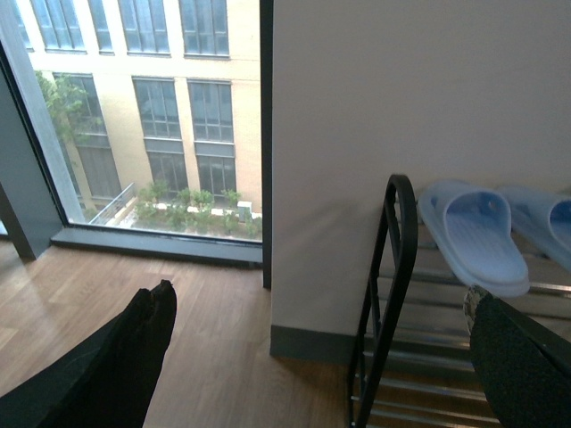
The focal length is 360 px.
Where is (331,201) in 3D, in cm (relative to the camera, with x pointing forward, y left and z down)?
(55.5, -7.1, -2.8)

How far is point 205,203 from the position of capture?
1145 mm

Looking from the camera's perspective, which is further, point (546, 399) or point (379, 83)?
point (379, 83)

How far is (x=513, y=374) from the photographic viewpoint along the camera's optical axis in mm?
78

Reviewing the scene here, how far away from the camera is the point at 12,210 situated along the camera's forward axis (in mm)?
1099

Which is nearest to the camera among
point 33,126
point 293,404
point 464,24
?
point 464,24

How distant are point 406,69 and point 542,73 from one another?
166 mm

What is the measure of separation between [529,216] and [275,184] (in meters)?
0.356

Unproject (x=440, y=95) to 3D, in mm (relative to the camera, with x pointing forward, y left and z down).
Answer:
(458, -200, -159)

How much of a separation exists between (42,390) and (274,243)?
576mm

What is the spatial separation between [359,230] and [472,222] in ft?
0.542

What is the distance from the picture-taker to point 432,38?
425 mm

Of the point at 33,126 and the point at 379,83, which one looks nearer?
the point at 379,83

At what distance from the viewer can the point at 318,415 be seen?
2.434 feet

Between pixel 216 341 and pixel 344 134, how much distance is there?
65.6 cm

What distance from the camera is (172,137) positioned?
1.024 metres

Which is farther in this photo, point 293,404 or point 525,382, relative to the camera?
point 293,404

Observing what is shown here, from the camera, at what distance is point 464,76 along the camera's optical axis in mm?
445

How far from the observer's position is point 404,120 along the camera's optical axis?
0.478m

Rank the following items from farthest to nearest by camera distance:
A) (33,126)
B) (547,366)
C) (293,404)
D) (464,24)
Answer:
(33,126)
(293,404)
(464,24)
(547,366)

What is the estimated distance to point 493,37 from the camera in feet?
1.379

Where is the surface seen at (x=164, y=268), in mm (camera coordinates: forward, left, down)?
(1160, 395, 163)

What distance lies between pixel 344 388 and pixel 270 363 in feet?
0.598
